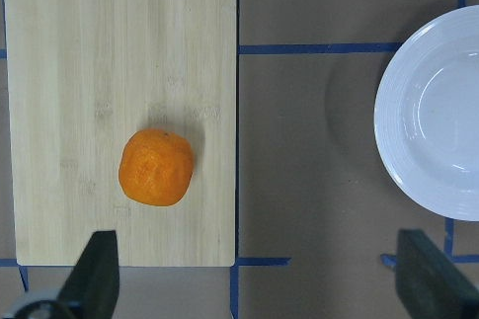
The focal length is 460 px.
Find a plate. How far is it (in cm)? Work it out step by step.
Location: (448, 101)
Endpoints: (448, 13), (448, 216)
Size in the image = 216 - 13 = 203 px
Real size ≈ 21.1 cm
Depth = focal length × real size / size in the image = 460 × 21.1 / 203 = 47.8 cm
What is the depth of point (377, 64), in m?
0.491
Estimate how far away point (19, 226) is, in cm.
50.3
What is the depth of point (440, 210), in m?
0.479
